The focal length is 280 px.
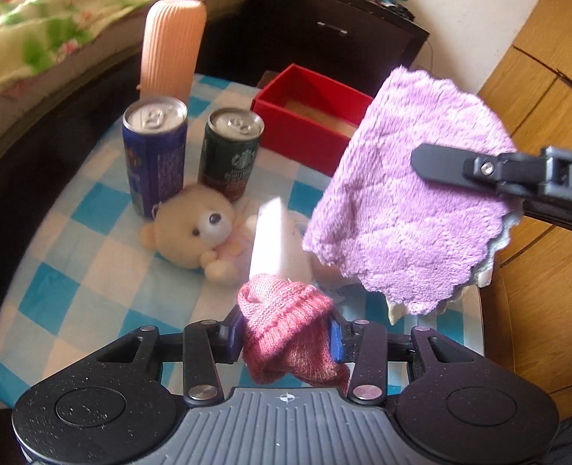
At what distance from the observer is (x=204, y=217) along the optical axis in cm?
20.9

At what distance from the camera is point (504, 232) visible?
0.102 m

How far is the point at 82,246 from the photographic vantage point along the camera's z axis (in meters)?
0.208

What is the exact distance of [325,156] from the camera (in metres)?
0.339

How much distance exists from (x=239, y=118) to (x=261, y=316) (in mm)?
184

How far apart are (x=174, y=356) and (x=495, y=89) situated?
134.4 cm

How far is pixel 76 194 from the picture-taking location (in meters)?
0.233

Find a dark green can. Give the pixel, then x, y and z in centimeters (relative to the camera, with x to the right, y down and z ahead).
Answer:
[232,154], at (-4.5, -6.5, 22.4)

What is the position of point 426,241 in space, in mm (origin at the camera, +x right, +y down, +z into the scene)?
(68, 4, 124)

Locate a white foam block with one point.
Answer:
[276,244]

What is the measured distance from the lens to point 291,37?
2.294 feet

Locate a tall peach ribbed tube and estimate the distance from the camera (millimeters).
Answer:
[172, 50], 188 millimeters

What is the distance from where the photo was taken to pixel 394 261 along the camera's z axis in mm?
137

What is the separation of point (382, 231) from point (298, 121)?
0.222 metres

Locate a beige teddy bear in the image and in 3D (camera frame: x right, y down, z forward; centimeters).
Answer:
[198,233], at (-6.7, 0.0, 20.8)

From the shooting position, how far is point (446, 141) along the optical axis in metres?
0.107

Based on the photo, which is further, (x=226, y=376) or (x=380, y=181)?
(x=226, y=376)

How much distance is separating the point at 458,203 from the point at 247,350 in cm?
11.2

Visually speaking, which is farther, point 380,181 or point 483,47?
point 483,47

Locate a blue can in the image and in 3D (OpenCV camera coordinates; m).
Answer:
(155, 151), at (-0.088, -0.056, 0.170)

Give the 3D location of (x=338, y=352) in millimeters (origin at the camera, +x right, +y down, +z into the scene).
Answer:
(20, 44, 96)

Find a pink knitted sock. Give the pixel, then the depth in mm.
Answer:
[288,330], 103 mm

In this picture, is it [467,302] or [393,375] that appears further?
[467,302]
